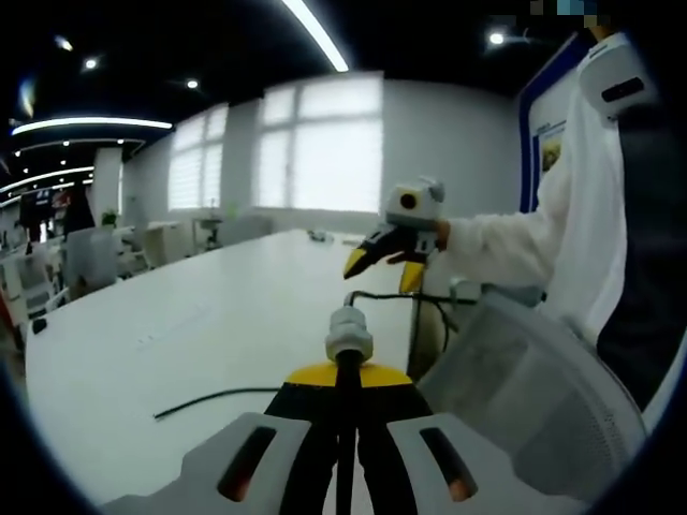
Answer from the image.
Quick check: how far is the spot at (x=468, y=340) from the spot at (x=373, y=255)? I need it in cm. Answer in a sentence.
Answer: The distance separating the spot at (x=468, y=340) and the spot at (x=373, y=255) is roughly 18.7 centimeters.
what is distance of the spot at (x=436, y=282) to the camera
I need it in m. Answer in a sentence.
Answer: Along the camera's viewing axis, the spot at (x=436, y=282) is 2.442 meters out.
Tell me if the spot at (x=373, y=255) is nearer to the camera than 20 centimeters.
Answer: No.
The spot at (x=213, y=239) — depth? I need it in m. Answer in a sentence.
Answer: The range from the camera to the spot at (x=213, y=239) is 2.755 meters.
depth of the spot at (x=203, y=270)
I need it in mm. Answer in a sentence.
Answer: The spot at (x=203, y=270) sits 907 millimeters from the camera.
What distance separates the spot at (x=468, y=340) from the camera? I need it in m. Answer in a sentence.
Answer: The spot at (x=468, y=340) lies at roughly 0.278 meters from the camera.
